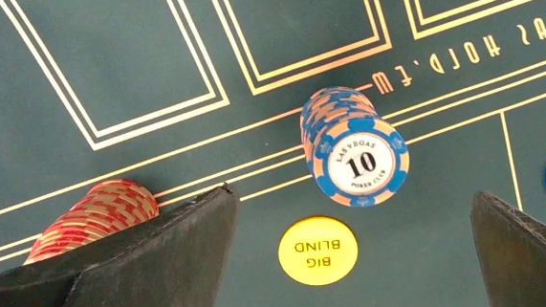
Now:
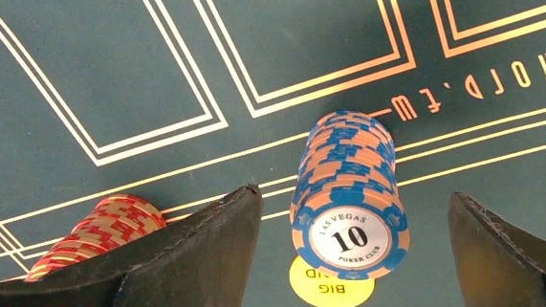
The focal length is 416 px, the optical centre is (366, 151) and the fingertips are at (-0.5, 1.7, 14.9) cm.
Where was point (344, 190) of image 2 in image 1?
[358, 119]
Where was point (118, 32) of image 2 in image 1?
[133, 16]
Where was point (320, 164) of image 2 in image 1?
[330, 111]
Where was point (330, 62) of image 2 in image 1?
[322, 44]
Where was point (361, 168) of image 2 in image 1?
[367, 112]
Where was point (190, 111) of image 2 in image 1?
[195, 90]
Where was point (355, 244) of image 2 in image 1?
[365, 169]
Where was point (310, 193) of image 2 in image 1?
[328, 127]
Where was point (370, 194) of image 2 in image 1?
[379, 121]
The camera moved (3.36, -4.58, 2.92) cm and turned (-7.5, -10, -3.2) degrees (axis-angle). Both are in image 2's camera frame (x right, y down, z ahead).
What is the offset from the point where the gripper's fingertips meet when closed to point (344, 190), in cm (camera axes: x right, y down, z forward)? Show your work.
In image 1: (358, 119)
Lens distortion: small
Without the rotation = (358, 119) rotated by (7.5, 10, 3.2) degrees = (435, 64)
Disparity in y = 64 − 190 = -126 px
Pixels from centre = 64 − 151 = -87 px
Depth = (focal length × move down − pixels from centre × move ahead) / disparity = (416 × (-4.58) − (-87) × 2.92) / (-126) = (-1905.28 − (-254.04)) / (-126) = -1651.24 / (-126) = 13.1 cm
Right of the camera = (x − centre x) × depth / focal length = (344 − 366) × 13.1 / 416 = -0.7 cm
Down from the camera = (y − centre y) × depth / focal length = (190 − 151) × 13.1 / 416 = 1.2 cm
From the fingertips = (right, down, depth) − fingertips = (-0.7, 1.2, 13.1) − (-0.5, 1.7, 14.9) = (-0.2, -0.5, -1.8) cm
If I closed now, would that point be between the fingertips? maybe
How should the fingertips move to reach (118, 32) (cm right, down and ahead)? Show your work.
In image 1: (133, 16)
Lens distortion: small
Without the rotation = (133, 16) rotated by (7.5, 10, 3.2) degrees = (220, -45)
Disparity in x = 220 − 118 = 102 px
Pixels from centre = 220 − 366 = -146 px
Depth = (focal length × move right − pixels from centre × move ahead) / disparity = (416 × 3.36 − (-146) × 2.92) / 102 = (1397.76 − (-426.32)) / 102 = 1824.08 / 102 = 17.9 cm
Right of the camera ≈ -10.8 cm
Down from the camera ≈ -5.2 cm
From the fingertips = (right, down, depth) − fingertips = (-10.8, -5.2, 17.9) − (-0.5, 1.7, 14.9) = (-10.3, -6.9, 3.0) cm
If I closed now, would that point be between the fingertips? no
